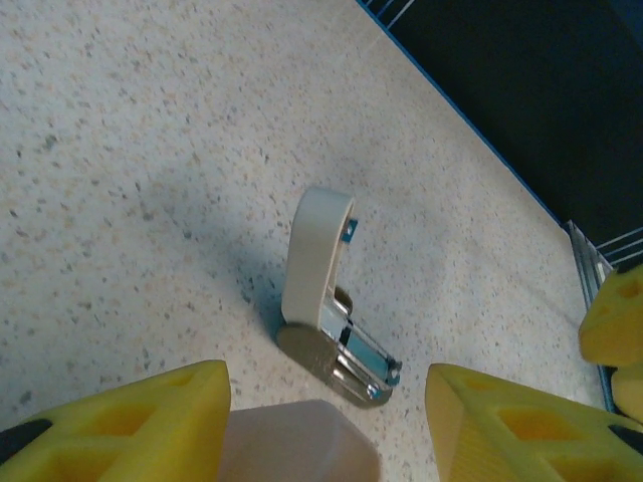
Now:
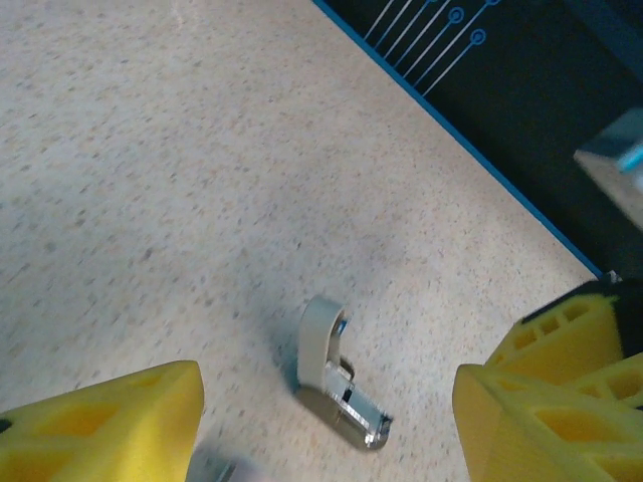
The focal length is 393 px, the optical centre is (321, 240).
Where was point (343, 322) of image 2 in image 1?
[352, 223]
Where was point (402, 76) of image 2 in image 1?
[365, 4]
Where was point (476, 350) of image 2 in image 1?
[468, 291]
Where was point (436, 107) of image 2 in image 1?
[401, 42]
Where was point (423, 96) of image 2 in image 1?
[388, 28]
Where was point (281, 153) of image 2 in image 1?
[238, 50]
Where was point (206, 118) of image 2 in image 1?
out of view
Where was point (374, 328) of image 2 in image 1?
[362, 262]
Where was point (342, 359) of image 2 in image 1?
[337, 290]
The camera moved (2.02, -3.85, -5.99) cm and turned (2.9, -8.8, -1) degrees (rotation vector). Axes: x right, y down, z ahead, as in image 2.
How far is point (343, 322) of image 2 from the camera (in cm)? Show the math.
In image 1: (352, 223)
Lens distortion: small
Corrected for the turn = (352, 223) rotated by (-2.9, 8.8, 1) degrees = (414, 244)
Shift in y = 244 - 322 = -78 px
Pixels from centre = 244 - 240 = 4 px
Depth = (focal length * move down - pixels from centre * move ahead) / shift = (393 * (-3.85) - 4 * (-5.99)) / (-78) = (-1513.05 - (-23.96)) / (-78) = -1489.09 / (-78) = 19.1 cm
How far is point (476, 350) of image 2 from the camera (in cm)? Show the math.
In image 1: (468, 291)
Lens distortion: small
Corrected for the turn = (468, 291) rotated by (-2.9, 8.8, 1) degrees = (542, 319)
Shift in x = 542 - 476 = 66 px
Pixels from centre = 542 - 321 = 221 px
Depth = (focal length * move right - pixels from centre * move ahead) / shift = (393 * 2.02 - 221 * (-5.99)) / 66 = (793.86 - (-1323.79)) / 66 = 2117.65 / 66 = 32.1 cm
